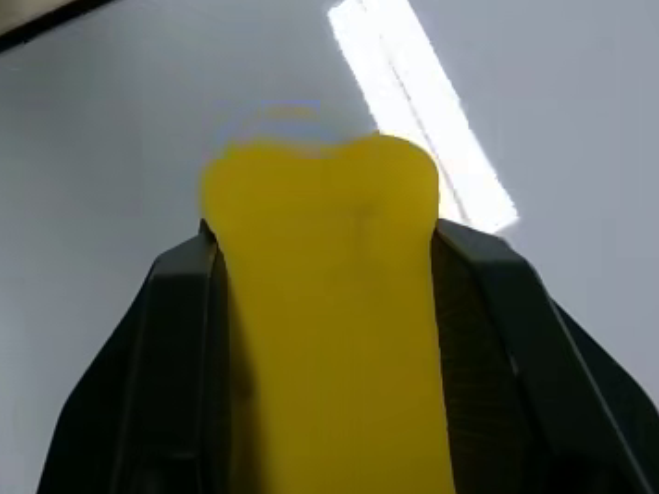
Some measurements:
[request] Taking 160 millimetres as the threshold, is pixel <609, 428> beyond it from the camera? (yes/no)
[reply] no
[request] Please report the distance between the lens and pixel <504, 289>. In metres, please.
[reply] 0.080 metres
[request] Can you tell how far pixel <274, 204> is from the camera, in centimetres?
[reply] 9.6 centimetres
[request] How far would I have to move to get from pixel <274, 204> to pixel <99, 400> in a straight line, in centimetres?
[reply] 3.7 centimetres
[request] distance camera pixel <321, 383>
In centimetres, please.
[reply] 9.0 centimetres
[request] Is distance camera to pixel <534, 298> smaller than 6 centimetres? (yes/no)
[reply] no
